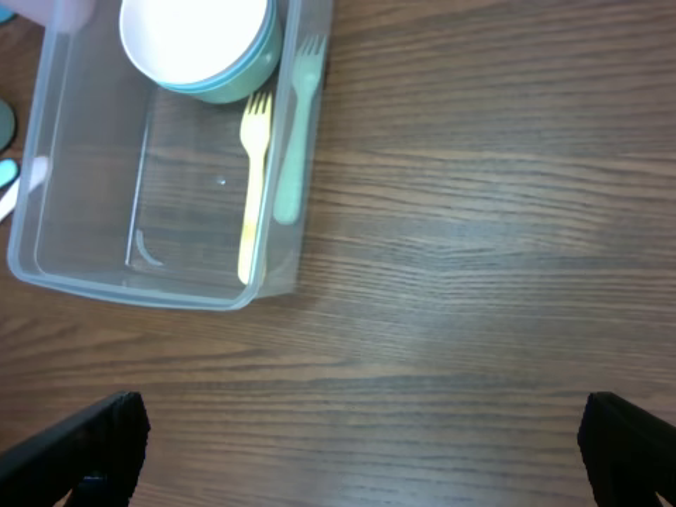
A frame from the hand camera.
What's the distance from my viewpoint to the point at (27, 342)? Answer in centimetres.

43 cm.

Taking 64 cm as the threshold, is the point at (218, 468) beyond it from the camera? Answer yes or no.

No.

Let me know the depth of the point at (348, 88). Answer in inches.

15 in.

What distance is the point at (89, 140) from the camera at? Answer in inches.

14 in.

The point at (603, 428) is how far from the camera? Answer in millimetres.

84 mm.

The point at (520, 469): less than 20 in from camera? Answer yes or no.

Yes.

